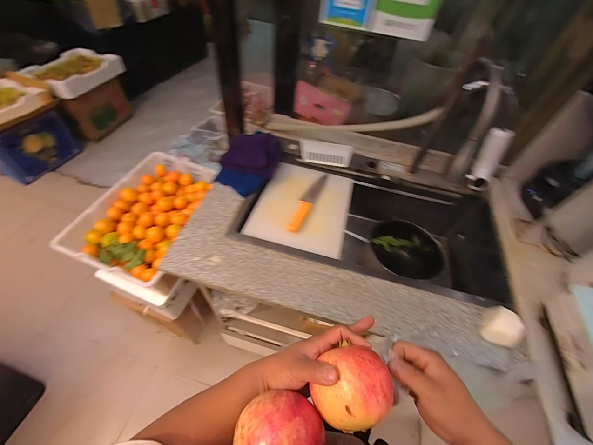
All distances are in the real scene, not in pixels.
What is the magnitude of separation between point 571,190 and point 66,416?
84.34 inches

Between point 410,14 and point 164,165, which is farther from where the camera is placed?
point 164,165

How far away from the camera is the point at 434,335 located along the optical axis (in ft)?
1.900

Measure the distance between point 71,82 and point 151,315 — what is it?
1.663 m

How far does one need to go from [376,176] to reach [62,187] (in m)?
2.098

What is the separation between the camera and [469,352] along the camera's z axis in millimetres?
562

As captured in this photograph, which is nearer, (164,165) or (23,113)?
(164,165)

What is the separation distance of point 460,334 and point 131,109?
8.917ft

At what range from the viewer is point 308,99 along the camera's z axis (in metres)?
1.448

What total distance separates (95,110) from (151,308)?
1.729 metres

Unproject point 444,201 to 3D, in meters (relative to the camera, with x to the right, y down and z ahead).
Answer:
(0.546, -0.076, 0.959)

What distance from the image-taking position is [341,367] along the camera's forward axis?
274 mm

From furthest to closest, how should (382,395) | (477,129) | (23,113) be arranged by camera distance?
(23,113)
(477,129)
(382,395)

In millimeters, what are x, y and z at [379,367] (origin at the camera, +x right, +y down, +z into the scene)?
(88, 154, 276)

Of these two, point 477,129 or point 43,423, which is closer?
point 477,129

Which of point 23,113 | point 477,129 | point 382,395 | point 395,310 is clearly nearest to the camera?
point 382,395

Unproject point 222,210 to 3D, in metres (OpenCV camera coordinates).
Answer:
(-0.213, -0.034, 0.754)

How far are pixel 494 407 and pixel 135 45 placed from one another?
9.727 ft

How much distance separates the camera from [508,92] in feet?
2.220

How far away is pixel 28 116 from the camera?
1550 mm

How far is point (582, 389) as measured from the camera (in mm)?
453

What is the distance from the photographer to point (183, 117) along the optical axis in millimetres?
2389

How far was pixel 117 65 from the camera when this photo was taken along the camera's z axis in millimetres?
1943
